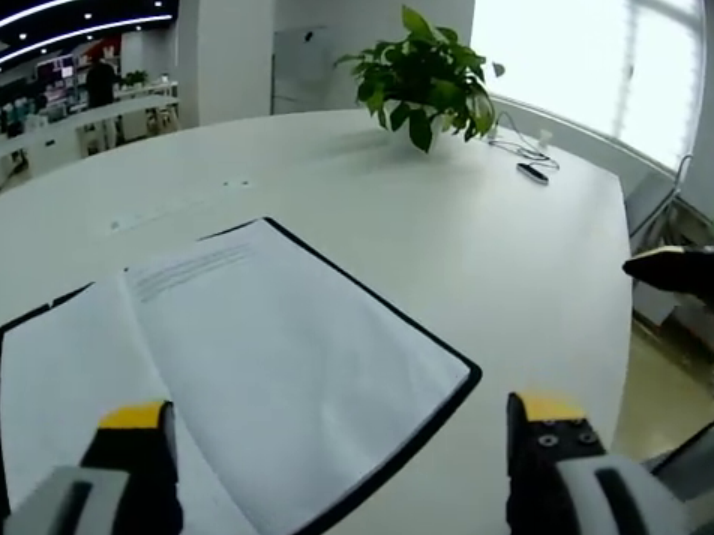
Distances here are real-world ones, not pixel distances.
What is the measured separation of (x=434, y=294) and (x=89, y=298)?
35.6cm

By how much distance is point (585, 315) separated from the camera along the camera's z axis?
30.3cm

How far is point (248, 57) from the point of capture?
7.249 ft

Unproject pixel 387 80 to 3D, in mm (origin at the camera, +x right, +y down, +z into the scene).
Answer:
(77, -439, 647)

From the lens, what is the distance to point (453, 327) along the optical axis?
27.7 centimetres

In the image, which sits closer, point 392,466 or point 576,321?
point 392,466

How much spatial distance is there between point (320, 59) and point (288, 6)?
1.093 m

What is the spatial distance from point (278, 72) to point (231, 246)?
355.0 centimetres

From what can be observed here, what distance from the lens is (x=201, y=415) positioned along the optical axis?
170mm

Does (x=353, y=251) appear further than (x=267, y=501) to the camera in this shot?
Yes

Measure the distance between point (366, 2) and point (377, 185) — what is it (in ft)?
9.223

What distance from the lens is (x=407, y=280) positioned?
325 mm

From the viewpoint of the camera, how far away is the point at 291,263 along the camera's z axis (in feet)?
1.025

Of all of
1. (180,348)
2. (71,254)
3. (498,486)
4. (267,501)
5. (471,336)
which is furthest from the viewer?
(71,254)

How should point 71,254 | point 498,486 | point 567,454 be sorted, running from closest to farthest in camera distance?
1. point 567,454
2. point 498,486
3. point 71,254

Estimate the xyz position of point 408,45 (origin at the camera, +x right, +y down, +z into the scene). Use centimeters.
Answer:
(13.4, -53.9, 62.6)

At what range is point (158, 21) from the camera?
151.03 inches

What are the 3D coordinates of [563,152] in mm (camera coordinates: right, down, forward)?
(1080, -584, 1305)

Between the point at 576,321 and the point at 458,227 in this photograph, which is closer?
the point at 576,321

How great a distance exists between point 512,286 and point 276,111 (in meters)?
3.690

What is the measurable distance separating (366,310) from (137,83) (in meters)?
5.585

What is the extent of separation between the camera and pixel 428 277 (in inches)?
13.15

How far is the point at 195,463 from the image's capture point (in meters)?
0.143
